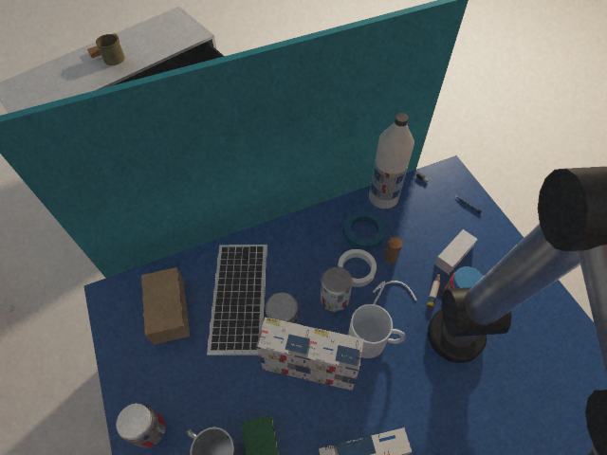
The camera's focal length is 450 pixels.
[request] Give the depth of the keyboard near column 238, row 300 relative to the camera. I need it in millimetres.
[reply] 1124
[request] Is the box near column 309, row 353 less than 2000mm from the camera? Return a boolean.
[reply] true
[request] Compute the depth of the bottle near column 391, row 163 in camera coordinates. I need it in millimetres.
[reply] 1129
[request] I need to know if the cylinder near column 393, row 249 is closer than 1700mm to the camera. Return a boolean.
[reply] true
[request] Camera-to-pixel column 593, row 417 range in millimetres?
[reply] 581
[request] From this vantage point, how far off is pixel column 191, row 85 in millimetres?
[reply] 1015
